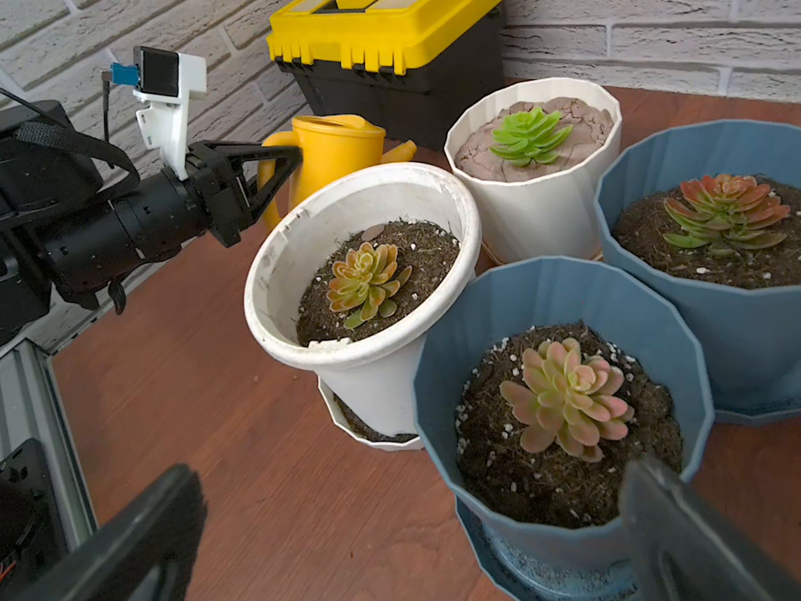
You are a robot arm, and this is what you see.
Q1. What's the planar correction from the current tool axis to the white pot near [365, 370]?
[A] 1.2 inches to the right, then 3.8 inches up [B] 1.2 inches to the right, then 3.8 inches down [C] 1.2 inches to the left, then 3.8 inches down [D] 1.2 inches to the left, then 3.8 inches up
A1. C

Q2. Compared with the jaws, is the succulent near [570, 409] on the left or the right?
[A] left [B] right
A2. B

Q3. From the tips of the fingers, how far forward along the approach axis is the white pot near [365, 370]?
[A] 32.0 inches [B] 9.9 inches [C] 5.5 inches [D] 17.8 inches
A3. C

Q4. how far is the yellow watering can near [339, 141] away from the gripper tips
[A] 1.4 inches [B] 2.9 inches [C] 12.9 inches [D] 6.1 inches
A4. C

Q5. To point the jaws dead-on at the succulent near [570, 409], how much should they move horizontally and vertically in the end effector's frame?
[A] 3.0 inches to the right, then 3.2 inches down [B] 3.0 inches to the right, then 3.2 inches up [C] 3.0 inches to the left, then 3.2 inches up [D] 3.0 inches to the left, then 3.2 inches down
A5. A

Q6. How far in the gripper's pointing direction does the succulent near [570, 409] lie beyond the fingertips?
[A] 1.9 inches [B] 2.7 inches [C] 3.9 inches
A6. C

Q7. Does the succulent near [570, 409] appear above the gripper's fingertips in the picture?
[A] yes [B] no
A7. A

